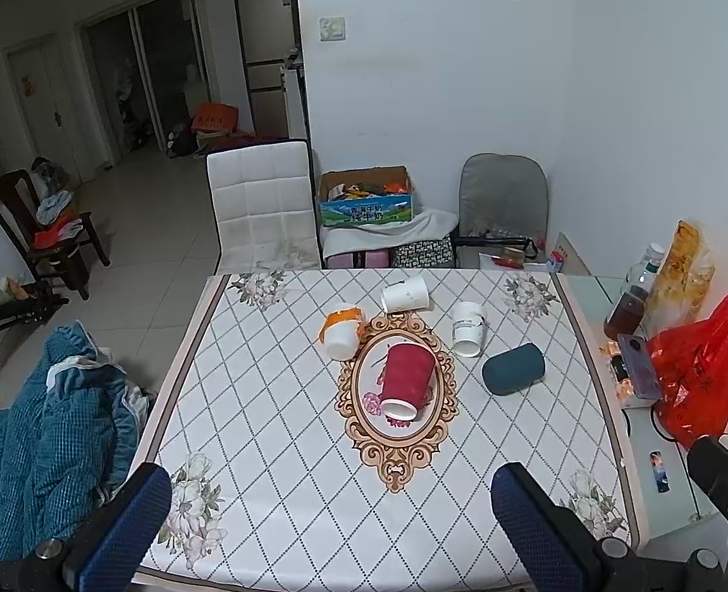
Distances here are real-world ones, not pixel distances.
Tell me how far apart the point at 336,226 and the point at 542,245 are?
0.867 meters

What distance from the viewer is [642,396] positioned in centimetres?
57.1

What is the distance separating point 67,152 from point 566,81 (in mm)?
4950

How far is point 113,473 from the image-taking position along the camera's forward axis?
0.841 meters

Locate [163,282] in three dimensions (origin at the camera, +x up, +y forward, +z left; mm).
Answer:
(115, 2154, 1215)

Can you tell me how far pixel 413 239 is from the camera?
56.05 inches

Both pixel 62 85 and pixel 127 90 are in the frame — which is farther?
pixel 127 90

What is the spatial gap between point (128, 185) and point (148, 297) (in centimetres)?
225.2

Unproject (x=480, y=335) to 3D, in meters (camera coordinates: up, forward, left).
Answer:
(-0.070, 0.698, -0.217)

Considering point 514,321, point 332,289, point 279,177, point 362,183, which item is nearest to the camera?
point 514,321

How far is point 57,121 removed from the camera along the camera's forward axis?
3196 millimetres

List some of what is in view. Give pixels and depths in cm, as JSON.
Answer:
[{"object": "red ribbed paper cup", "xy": [406, 380], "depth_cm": 60.2}, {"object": "ornate oval medallion", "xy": [394, 459], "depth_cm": 56.2}, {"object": "plain white paper cup", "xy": [404, 294], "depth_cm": 78.0}, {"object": "dark teal cup", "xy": [512, 368], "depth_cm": 62.5}, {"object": "table", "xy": [264, 528], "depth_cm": 47.0}]

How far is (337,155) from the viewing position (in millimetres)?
1495

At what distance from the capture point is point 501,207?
150.0 cm

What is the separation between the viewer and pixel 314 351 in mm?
735

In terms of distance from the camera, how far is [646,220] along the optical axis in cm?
85.4

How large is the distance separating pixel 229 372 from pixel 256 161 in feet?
3.103

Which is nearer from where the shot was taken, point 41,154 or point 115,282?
point 115,282
